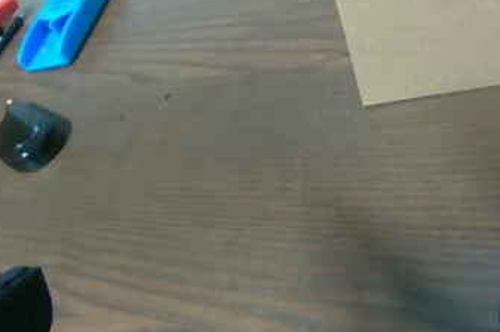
the blue package @ (58, 31) ahead of fingertips along the approach axis ... 14.4 inches
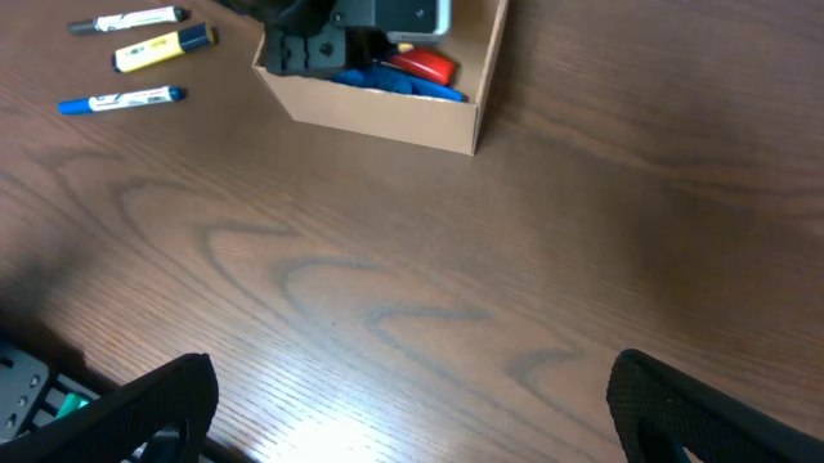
the box @ (433, 122) ahead of fingertips along the approach axis ... 11.5 inches
